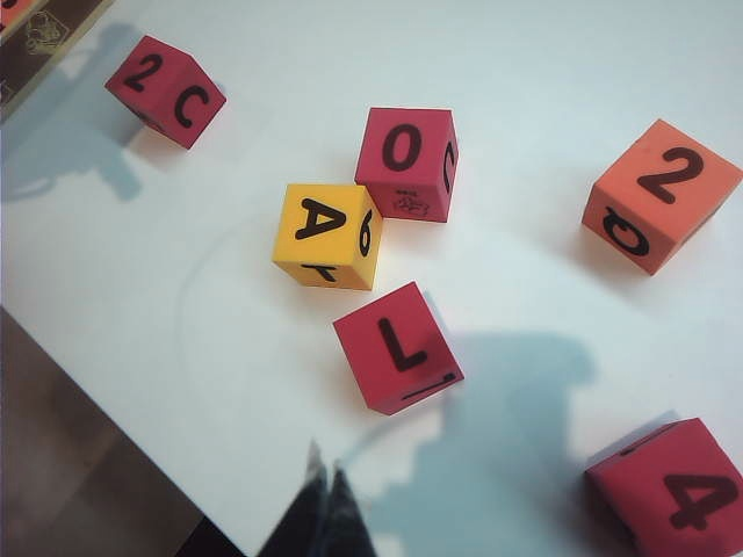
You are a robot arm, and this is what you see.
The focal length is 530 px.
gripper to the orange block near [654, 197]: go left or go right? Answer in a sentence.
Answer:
The side of the gripper that the orange block near [654, 197] is on is the right.
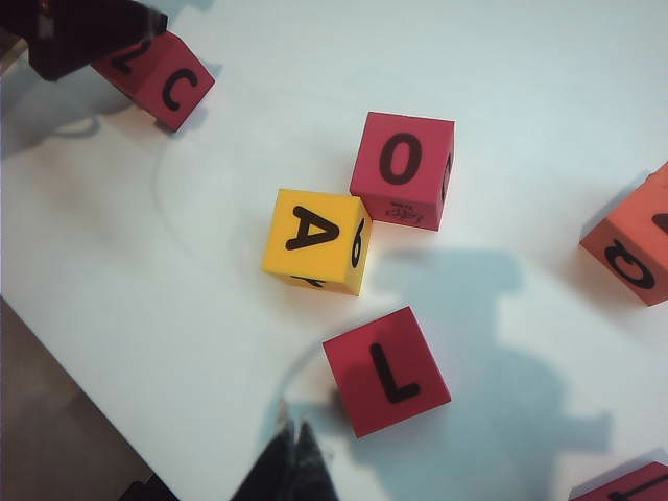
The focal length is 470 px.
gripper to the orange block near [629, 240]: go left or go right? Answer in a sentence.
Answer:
The side of the gripper that the orange block near [629, 240] is on is the right.
